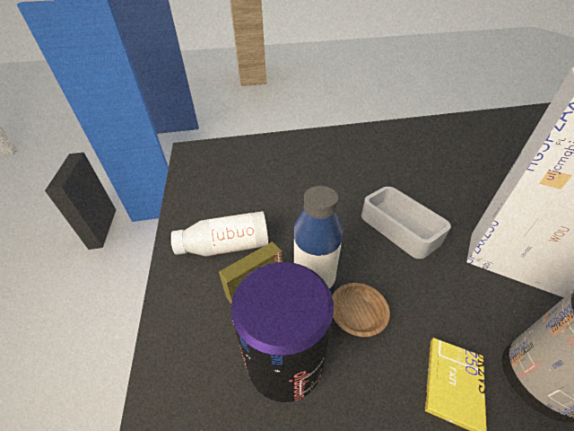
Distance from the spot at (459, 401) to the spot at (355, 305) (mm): 118
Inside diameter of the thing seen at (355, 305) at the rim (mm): 53
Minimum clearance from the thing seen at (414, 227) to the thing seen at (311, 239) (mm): 101
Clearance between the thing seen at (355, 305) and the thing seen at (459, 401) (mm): 44
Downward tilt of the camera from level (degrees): 43
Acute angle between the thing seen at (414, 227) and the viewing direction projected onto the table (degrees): 35
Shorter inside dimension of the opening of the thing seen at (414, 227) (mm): 47
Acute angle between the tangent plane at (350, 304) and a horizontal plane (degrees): 0
